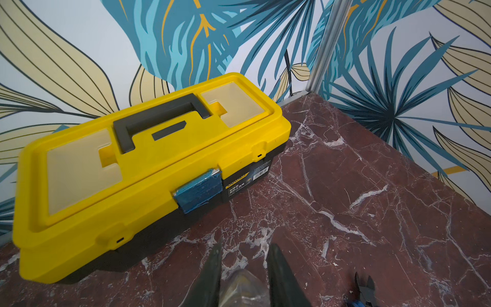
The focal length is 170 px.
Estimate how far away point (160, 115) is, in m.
0.269
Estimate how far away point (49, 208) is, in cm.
17.7
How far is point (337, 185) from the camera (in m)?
0.410
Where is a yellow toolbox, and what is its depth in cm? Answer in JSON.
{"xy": [125, 177], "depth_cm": 20.0}
